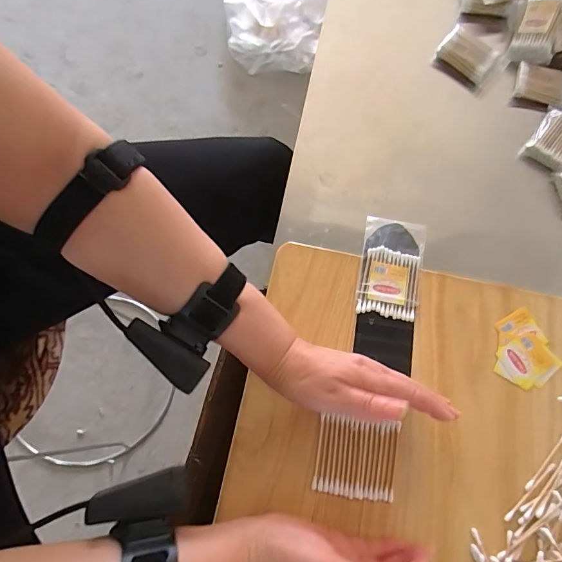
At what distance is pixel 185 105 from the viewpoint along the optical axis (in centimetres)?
117.6

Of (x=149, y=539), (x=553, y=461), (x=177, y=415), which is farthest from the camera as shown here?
(x=177, y=415)

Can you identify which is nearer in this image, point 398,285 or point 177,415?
point 398,285

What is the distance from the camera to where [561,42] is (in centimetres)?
55.9

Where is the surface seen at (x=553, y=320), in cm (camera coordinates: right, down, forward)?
(29.1, 4.2, 41.0)

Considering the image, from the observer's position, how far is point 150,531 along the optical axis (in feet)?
1.002

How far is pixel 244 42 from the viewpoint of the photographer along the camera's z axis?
1111 millimetres

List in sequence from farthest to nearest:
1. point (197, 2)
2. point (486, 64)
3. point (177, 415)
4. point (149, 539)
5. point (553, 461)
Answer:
1. point (197, 2)
2. point (177, 415)
3. point (486, 64)
4. point (553, 461)
5. point (149, 539)

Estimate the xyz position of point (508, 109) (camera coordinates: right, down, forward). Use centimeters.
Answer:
(33.0, -24.6, 57.6)

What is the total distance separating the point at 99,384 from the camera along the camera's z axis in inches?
35.75

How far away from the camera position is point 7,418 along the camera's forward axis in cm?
48.3

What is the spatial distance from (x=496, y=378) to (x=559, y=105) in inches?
16.19

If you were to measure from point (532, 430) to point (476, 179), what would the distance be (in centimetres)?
32.3

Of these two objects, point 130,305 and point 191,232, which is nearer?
point 191,232

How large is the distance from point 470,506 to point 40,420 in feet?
2.832

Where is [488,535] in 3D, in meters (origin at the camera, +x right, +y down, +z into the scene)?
(0.189, 0.232, 0.351)

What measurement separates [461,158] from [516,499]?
1.361 ft

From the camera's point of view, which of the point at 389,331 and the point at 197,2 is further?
the point at 197,2

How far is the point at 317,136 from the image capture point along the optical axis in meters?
0.559

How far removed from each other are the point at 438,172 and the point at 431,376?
0.282 meters

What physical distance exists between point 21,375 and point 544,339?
56.9 centimetres

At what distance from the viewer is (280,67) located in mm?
1113

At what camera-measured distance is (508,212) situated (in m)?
0.508
